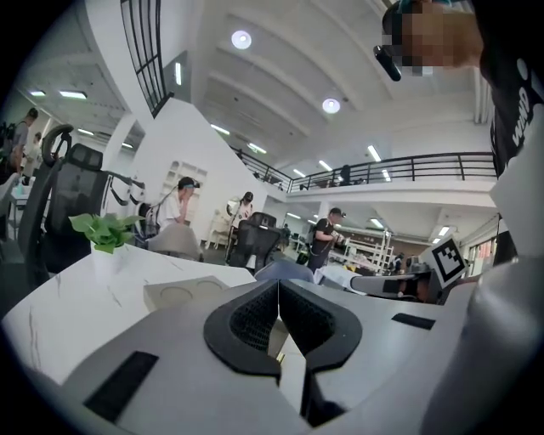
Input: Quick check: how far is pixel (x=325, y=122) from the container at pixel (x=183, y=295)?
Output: 6.72 metres.
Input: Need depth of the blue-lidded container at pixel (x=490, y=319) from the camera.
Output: Not in view.
